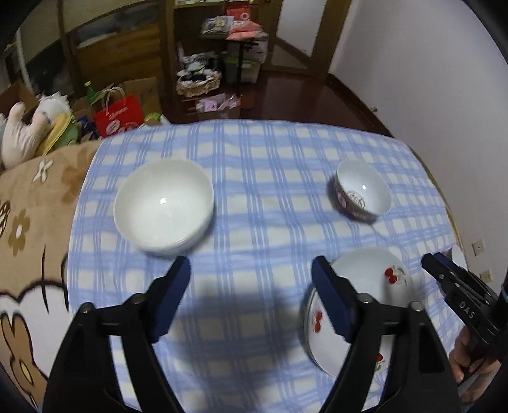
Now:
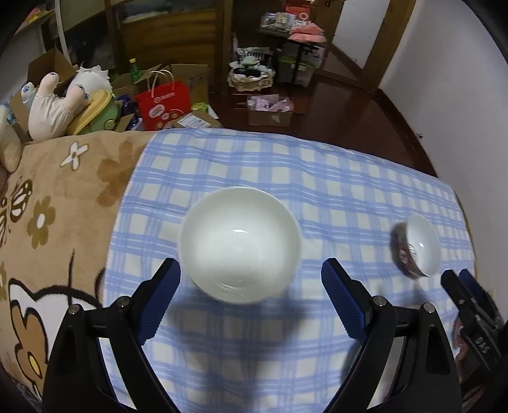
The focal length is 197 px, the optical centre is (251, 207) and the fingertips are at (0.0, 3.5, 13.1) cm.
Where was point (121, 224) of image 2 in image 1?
[78, 214]
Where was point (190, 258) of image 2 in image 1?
[125, 225]
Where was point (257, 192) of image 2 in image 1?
[176, 161]
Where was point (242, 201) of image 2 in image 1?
[165, 171]
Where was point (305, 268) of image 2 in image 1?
[231, 222]
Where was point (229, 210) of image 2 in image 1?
[155, 180]
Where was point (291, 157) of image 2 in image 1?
[215, 134]
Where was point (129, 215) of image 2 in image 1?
[84, 205]
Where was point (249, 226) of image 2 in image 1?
[175, 192]
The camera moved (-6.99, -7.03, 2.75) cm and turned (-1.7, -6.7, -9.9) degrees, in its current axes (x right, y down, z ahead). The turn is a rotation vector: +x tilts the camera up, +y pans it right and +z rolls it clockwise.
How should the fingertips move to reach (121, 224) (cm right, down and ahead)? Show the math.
Same point in image 1: (78, 214)
Lens distortion: too large to triangulate
Estimated depth ≈ 24.0 cm
Right of the camera ≈ -19.1 cm
Down from the camera ≈ 2.6 cm
From the fingertips = (right, down, depth) - fingertips = (-19.1, 2.6, 24.0) - (0.0, 3.5, 13.1) = (-19.1, -0.9, 10.9) cm
Would closing now pinch that exact spot? no
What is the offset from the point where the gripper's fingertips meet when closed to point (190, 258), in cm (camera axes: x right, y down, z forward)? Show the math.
Same point in image 1: (125, 225)
Lens distortion: too large to triangulate
Estimated depth ≈ 21.0 cm
Right of the camera ≈ -6.9 cm
Down from the camera ≈ 5.9 cm
From the fingertips = (right, down, depth) - fingertips = (-6.9, 5.9, 21.0) - (0.0, 3.5, 13.1) = (-6.9, 2.4, 7.9) cm
Would closing now pinch that exact spot? no
